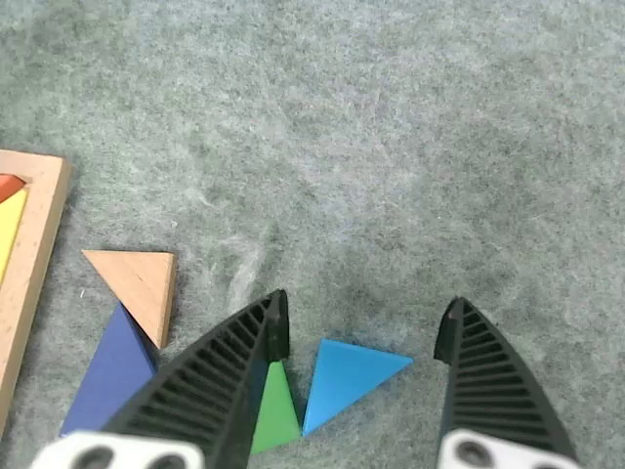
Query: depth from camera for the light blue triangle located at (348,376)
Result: Roughly 6.6 inches.
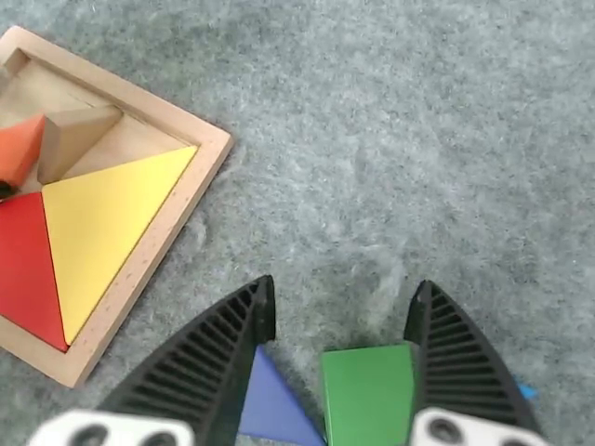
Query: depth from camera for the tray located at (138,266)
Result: Roughly 7.4 inches.
